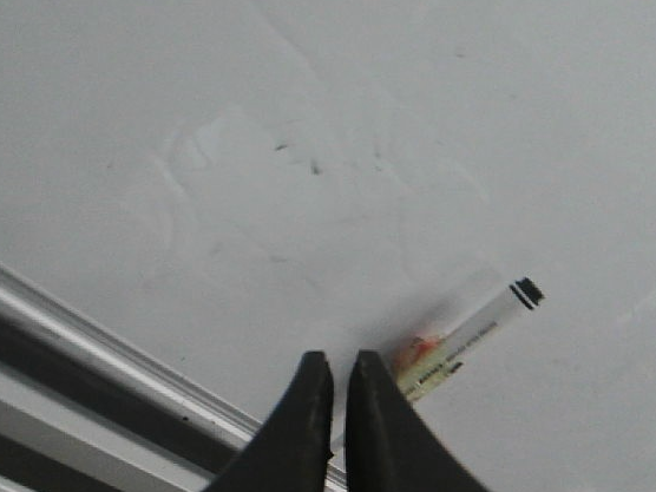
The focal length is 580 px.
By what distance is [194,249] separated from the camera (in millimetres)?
256

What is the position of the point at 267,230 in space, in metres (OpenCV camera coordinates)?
(-0.027, -0.007, 0.257)

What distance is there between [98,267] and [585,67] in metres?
0.223

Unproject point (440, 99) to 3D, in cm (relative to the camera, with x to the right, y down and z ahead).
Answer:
(4.7, -6.1, 23.9)

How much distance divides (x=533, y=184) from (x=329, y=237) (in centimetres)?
9.6

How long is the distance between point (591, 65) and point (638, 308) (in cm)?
13.8

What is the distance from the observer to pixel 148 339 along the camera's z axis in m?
0.275

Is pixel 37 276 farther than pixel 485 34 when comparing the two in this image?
Yes

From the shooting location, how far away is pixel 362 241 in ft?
0.871

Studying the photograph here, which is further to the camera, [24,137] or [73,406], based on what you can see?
[73,406]

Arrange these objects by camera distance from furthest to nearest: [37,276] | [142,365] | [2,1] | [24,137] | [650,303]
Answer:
[650,303], [142,365], [37,276], [24,137], [2,1]

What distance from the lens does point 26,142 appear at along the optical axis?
0.226 meters

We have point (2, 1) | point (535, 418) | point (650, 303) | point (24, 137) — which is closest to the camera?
point (2, 1)

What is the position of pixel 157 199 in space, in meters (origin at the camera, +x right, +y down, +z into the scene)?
(-0.071, -0.019, 0.243)

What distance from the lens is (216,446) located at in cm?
31.5

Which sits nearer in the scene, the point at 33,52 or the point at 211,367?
the point at 33,52

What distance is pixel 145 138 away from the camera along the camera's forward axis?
231 millimetres

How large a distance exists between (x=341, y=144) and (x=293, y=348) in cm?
10.7

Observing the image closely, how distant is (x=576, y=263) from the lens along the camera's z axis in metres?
0.288

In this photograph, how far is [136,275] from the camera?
25.9 cm

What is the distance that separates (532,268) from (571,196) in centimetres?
4.0

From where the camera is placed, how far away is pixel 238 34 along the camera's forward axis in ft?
0.712

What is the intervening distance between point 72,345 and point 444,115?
7.54 inches
